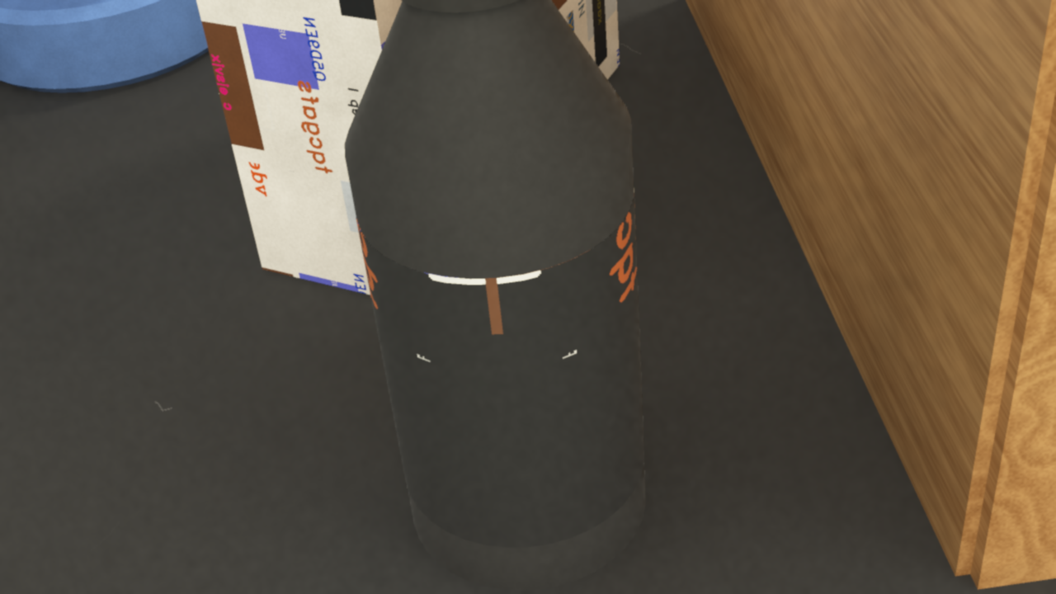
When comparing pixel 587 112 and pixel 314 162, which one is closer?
pixel 587 112

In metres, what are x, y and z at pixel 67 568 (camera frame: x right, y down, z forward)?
(-0.114, 0.067, 0.341)

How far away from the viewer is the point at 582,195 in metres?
0.264

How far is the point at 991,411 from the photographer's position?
0.939ft

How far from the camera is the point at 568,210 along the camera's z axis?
264 millimetres

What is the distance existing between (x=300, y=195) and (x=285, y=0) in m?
0.064

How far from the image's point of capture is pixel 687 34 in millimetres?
535

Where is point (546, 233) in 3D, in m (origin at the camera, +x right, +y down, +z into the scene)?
(0.004, -0.012, 0.264)

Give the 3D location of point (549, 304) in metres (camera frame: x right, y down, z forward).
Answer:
(0.004, 0.002, 0.274)

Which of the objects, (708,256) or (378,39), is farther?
(708,256)

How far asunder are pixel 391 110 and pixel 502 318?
4.6 centimetres

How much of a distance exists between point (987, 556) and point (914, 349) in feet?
0.164

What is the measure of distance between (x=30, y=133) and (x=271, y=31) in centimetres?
18.4

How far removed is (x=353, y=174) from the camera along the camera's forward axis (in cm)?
27.3

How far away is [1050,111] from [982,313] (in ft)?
0.168

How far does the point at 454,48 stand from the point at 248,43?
0.142 m

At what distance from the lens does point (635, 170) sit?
1.517 ft

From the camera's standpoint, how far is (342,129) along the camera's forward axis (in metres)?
0.382

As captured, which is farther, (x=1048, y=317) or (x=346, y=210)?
(x=346, y=210)

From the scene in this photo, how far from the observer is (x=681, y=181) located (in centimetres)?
45.5

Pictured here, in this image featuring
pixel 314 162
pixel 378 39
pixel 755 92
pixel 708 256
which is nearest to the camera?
pixel 378 39

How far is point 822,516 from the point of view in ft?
1.099

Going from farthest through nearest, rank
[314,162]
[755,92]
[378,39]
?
[755,92] → [314,162] → [378,39]
